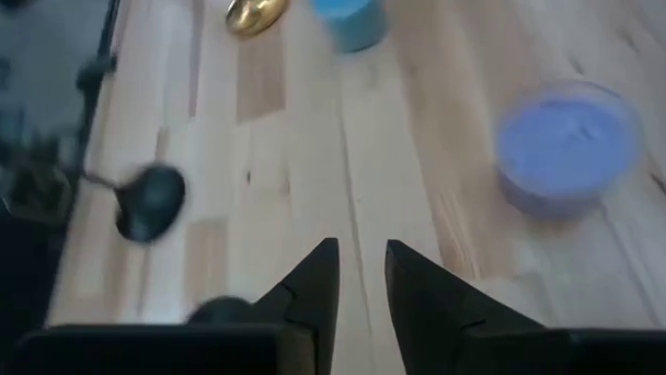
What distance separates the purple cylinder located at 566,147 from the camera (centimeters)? 14.4 cm.
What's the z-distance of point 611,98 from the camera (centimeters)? 18.0 cm.
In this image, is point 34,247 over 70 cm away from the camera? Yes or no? No.
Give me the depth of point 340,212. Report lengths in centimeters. 21.6 cm.
